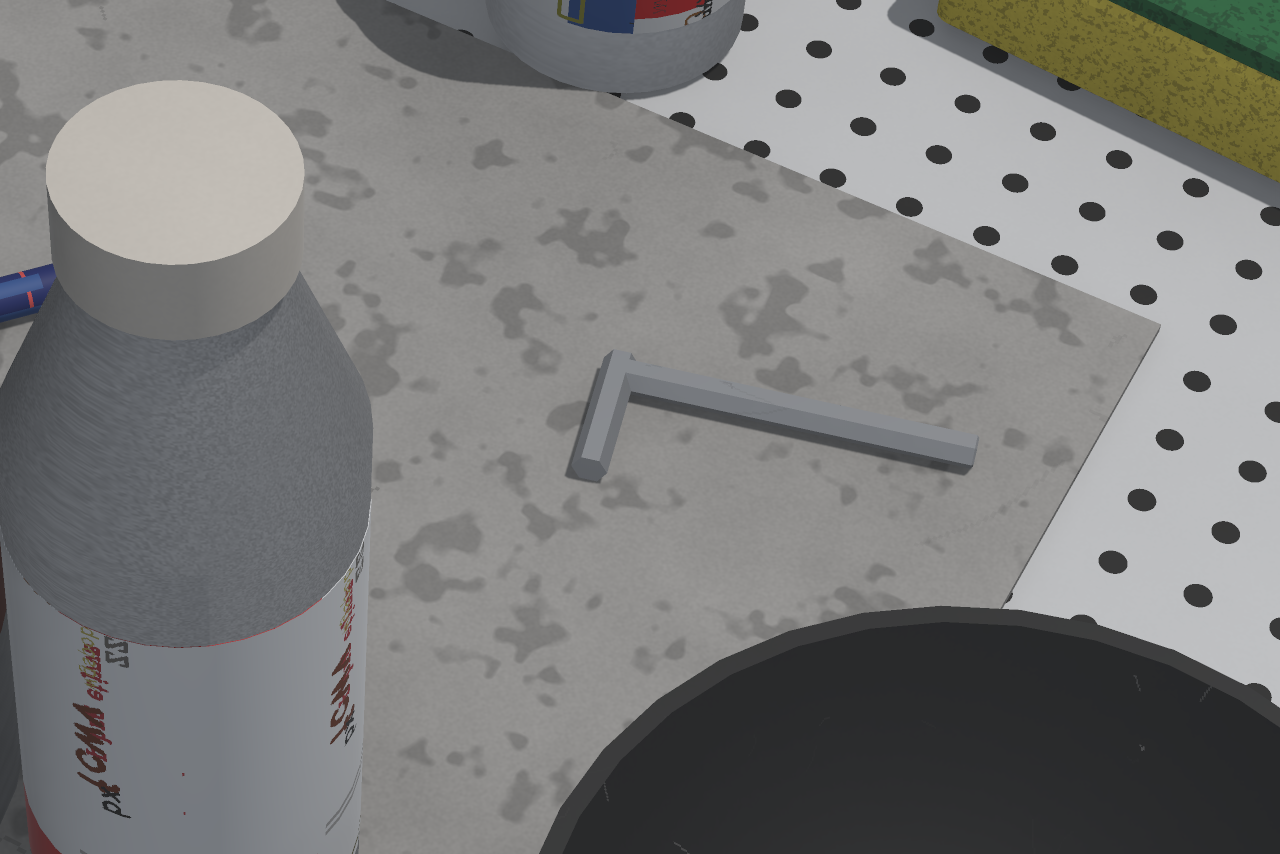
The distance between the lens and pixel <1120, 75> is 64.0 centimetres.
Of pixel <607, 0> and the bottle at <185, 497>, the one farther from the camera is pixel <607, 0>.
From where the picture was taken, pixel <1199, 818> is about 51.6 centimetres away.
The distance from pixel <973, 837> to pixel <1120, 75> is 17.6 centimetres.
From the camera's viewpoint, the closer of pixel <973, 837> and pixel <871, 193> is pixel <973, 837>.
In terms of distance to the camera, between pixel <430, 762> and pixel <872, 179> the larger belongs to pixel <872, 179>.
